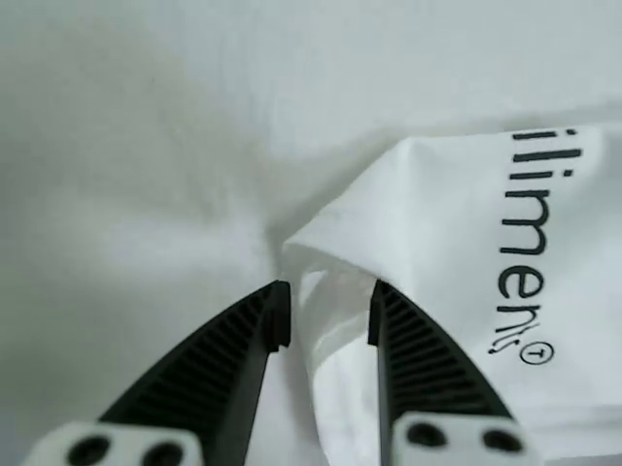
- nearer of point (25,362) and point (185,367): Point (185,367).
- distance point (167,331) to point (166,21): 10.5 cm.
- point (167,331) depth: 16.3 cm.
- nearer item, point (166,21) vs point (3,356): Point (166,21).
- estimated depth of point (305,83): 12.8 cm.
- est. distance point (3,356) to point (25,362): 0.8 cm.
- point (34,57) camera range: 11.9 cm.
- true distance point (305,83) to point (185,367): 8.4 cm.
